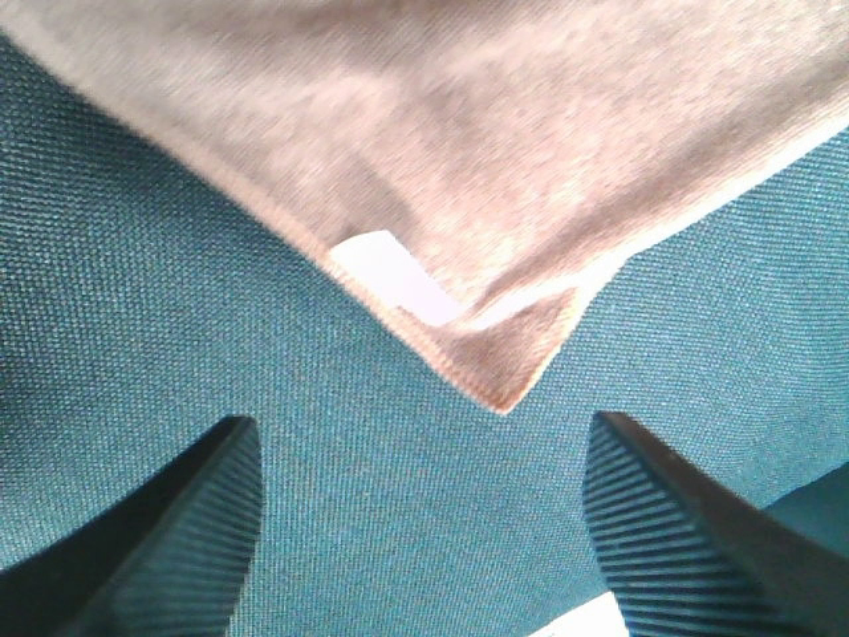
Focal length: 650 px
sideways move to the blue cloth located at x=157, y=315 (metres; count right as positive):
-0.075
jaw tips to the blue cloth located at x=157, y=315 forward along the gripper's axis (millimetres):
74
